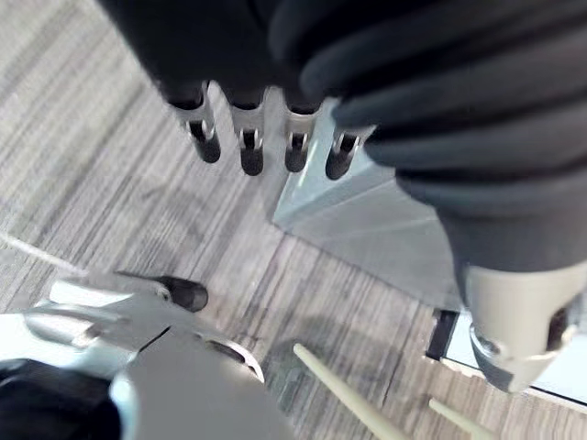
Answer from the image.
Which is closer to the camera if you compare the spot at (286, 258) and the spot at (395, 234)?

spot at (395, 234)

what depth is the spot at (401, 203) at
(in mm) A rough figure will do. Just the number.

328

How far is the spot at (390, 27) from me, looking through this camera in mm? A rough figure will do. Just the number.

46

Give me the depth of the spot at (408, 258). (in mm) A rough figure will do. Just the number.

503

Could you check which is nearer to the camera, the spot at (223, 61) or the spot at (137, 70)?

spot at (223, 61)

